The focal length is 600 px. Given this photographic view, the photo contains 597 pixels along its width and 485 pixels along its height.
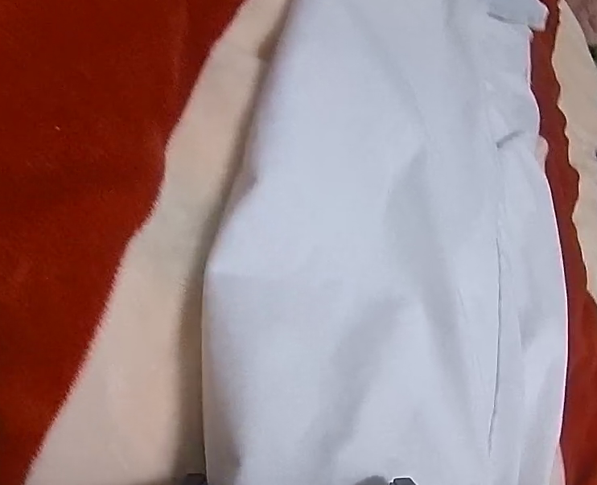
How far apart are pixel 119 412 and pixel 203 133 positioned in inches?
4.27

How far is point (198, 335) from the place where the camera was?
184mm

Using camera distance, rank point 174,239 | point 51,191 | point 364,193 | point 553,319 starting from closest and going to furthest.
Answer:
point 51,191
point 174,239
point 364,193
point 553,319

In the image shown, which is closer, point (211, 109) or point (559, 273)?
point (211, 109)

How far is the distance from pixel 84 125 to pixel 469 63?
27.0 cm

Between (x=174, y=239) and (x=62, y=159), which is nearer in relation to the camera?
(x=62, y=159)

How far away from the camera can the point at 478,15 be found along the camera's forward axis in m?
0.412

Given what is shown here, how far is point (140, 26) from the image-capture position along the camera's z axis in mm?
197

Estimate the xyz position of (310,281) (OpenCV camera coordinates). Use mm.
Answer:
(4, 13, 198)

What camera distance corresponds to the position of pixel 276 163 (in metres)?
0.214

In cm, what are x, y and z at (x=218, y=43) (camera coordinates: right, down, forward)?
(-3.3, -8.4, 24.0)

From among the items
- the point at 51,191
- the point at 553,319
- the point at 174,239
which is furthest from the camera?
the point at 553,319

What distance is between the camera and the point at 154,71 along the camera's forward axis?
0.648 feet

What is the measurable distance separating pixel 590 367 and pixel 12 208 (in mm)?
394

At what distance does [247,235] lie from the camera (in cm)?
19.4

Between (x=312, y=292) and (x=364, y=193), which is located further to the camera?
(x=364, y=193)

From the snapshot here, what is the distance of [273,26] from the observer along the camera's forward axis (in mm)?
261

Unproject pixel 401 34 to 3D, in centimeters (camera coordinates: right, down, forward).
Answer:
(5.3, -11.2, 30.5)

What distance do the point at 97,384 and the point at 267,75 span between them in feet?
0.479

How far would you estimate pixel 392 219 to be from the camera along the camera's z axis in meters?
0.236

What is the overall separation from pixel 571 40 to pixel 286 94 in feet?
2.097

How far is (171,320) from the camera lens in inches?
7.06

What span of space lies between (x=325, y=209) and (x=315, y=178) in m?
0.013
